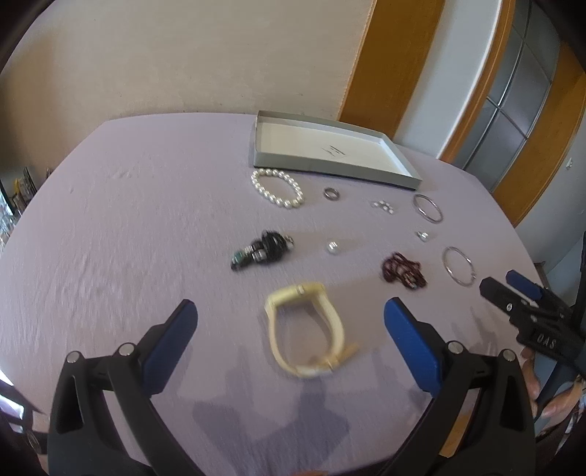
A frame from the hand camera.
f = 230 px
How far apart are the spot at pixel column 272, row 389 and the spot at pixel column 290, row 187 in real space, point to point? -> About 9 inches.
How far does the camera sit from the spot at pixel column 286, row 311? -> I'd estimate 7 inches.
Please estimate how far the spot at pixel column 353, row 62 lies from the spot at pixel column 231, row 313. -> Looks like 21 inches.
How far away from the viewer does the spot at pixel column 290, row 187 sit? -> 12 inches.
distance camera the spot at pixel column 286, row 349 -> The depth is 7 inches.
